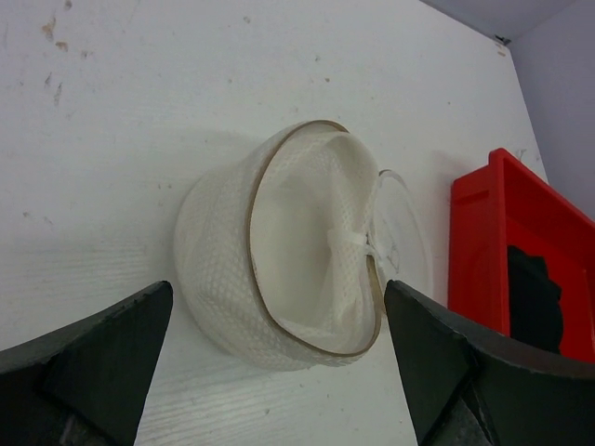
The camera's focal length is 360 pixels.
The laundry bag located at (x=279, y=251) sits 7 inches from the gripper's fingertips.
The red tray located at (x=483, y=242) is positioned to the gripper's right.
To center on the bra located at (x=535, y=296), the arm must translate right.
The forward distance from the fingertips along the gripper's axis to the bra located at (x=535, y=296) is 6 inches.
